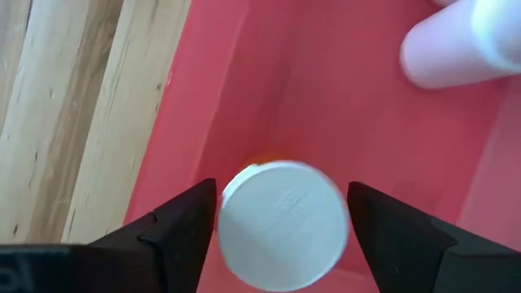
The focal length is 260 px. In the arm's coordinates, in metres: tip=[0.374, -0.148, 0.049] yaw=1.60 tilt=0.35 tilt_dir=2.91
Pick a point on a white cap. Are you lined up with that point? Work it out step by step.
White cap: at (283, 224)
Going straight down, the gripper lands at: (286, 195)
Offset right in the picture ≈ -0.005 m
Offset up in the picture ≈ -0.007 m
Picture right, in the arm's axes = (cos(yaw), sin(yaw)) = (cos(1.60), sin(1.60)) = (-0.029, 1.000)
Picture up, in the arm's axes = (-sin(yaw), cos(yaw)) = (-1.000, -0.029)
Move = offset right * picture right + offset up * picture up = -0.005 * (-0.029, 1.000) + (-0.007) * (-1.000, -0.029) = (0.007, -0.005) m
Target = tip + move = (0.374, -0.148) + (0.007, -0.005) = (0.381, -0.153) m
Distance to move = sqrt(0.007^2 + (-0.005)^2) = 0.009 m
Lined up (within 0.02 m)? 0.009 < 0.02, so yes
